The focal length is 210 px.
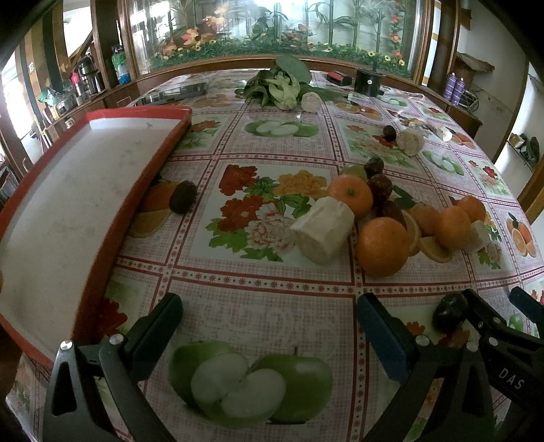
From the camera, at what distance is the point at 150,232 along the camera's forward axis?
14.0 centimetres

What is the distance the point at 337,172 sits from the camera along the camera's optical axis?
0.177 meters

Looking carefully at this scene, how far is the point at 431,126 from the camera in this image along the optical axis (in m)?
0.277

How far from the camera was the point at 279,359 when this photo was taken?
0.094m

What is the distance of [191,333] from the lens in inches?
3.96

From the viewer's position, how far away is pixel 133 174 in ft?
0.571

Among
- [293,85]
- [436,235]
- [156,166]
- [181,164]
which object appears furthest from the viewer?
[293,85]

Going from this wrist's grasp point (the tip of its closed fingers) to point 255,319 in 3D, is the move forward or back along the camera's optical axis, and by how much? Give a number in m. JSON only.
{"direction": "back", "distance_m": 0.024}

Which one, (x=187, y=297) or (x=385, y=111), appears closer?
(x=187, y=297)

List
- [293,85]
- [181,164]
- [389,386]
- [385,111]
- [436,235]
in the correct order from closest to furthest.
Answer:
[389,386], [436,235], [181,164], [293,85], [385,111]

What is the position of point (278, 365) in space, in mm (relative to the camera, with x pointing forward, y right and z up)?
(92, 5, -67)

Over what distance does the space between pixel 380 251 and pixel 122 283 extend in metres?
0.164

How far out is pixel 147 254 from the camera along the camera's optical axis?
129mm

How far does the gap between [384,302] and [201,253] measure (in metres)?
0.120

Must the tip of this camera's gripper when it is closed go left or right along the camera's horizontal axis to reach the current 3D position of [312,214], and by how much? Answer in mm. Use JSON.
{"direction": "right", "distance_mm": 25}

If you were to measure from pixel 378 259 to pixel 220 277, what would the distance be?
92 millimetres

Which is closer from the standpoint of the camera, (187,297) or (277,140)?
(187,297)

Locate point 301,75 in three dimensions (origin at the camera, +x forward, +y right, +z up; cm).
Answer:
(30.3, 6.0, 29.5)

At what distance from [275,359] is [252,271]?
0.175 ft

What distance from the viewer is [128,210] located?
131 millimetres

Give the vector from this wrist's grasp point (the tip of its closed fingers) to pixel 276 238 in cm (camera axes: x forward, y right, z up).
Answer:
(0.6, 0.6, 3.2)

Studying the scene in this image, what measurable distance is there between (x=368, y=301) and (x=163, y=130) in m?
0.276

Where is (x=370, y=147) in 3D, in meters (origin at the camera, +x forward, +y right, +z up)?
(0.207, 0.117, 0.101)

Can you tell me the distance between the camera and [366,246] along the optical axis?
10.7cm

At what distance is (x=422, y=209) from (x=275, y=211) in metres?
0.138

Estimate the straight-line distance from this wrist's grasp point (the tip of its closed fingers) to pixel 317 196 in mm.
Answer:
80

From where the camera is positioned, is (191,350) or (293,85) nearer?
(191,350)
